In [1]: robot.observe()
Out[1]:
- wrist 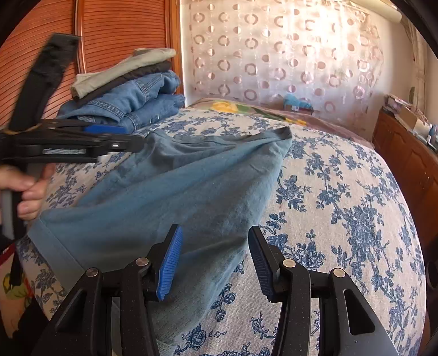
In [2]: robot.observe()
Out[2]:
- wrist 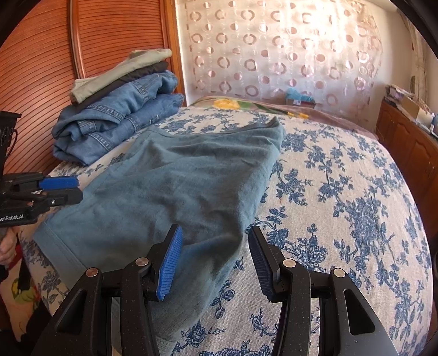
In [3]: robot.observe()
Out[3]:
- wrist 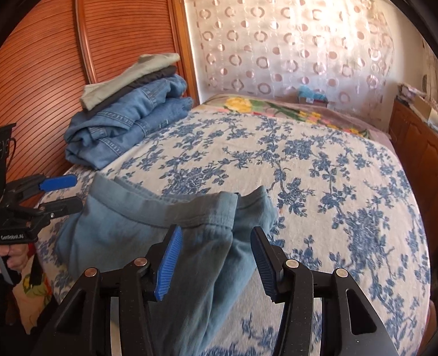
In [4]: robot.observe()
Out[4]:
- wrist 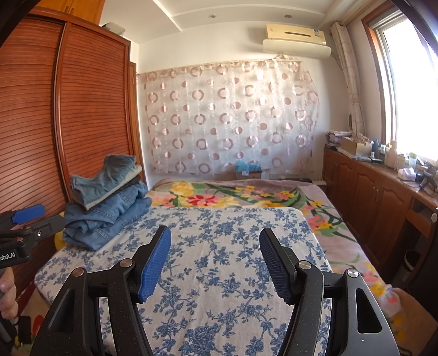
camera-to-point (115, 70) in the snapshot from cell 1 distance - 23.1 centimetres
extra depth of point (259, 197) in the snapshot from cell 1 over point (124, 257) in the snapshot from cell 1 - 3.7 centimetres
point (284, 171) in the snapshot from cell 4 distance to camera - 210.7 centimetres
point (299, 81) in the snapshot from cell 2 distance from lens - 154.3 centimetres
